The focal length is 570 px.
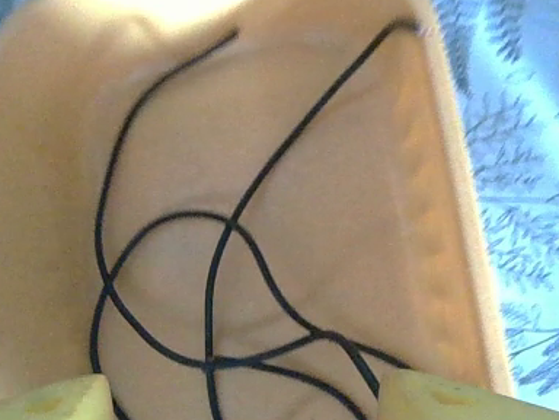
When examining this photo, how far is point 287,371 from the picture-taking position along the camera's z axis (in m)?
0.23

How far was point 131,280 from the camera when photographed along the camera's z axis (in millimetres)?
242

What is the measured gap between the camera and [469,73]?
0.754 feet

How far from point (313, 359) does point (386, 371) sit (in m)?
0.03

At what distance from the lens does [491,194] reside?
223 millimetres

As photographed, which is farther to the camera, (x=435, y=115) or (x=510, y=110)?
(x=510, y=110)

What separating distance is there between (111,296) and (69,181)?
5.3cm

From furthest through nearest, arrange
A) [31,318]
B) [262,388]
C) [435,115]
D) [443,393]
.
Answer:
[262,388], [31,318], [435,115], [443,393]

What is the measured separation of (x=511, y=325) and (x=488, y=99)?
0.284ft

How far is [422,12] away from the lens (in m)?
0.17

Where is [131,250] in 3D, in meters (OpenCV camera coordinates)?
(-0.064, 0.017, 0.243)

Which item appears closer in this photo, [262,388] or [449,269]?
[449,269]

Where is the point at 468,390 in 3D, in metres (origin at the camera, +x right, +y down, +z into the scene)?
(0.027, 0.026, 0.084)

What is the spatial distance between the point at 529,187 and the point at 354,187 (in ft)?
0.21

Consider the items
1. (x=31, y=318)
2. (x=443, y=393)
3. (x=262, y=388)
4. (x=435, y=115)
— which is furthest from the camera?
(x=262, y=388)

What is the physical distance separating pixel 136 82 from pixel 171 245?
0.07 meters

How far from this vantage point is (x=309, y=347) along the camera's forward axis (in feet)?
0.74

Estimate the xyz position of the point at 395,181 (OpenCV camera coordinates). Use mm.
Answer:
(45, -11, 226)

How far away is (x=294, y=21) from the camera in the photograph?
0.761ft

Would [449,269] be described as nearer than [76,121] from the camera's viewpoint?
Yes

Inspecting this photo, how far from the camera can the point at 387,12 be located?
190mm

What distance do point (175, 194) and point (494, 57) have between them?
0.464 ft

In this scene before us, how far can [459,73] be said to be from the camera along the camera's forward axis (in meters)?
0.23
